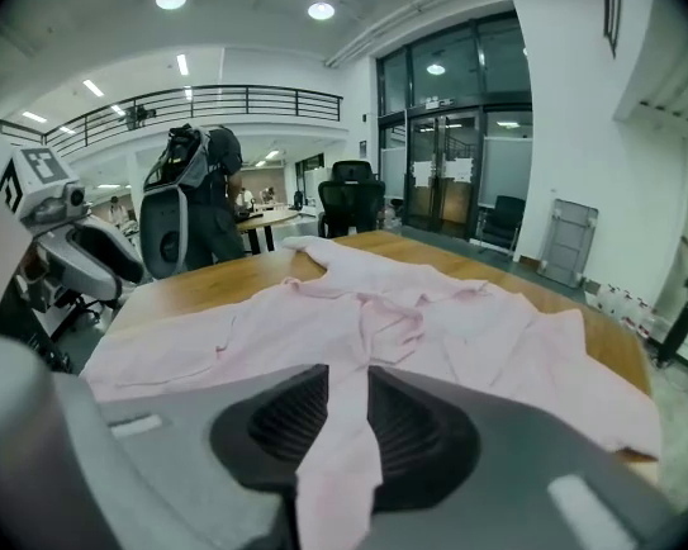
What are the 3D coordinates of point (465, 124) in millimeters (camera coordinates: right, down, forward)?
(2249, -2781, 2621)

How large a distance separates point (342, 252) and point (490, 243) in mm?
3523

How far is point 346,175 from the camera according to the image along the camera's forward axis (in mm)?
1305

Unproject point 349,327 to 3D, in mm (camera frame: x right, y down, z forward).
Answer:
(8, 85, 302)

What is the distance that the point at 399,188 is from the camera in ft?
14.301

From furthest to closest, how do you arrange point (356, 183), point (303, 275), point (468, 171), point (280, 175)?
point (280, 175) > point (468, 171) > point (356, 183) > point (303, 275)

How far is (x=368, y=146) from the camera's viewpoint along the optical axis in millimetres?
4331

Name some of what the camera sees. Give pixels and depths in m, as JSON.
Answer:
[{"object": "shirt", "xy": [408, 317], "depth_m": 0.318}]

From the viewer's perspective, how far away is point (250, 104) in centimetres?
338.9

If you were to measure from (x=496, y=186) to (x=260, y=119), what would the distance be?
516.7 cm

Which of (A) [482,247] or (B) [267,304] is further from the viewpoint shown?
(A) [482,247]

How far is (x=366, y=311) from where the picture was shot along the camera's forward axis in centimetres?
34.2

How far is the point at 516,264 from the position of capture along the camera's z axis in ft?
7.833

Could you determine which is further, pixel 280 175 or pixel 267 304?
pixel 280 175

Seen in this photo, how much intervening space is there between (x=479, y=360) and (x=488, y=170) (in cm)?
394.2

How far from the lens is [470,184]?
9.778 feet

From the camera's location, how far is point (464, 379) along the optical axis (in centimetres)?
19.6

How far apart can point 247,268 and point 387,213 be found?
4285mm
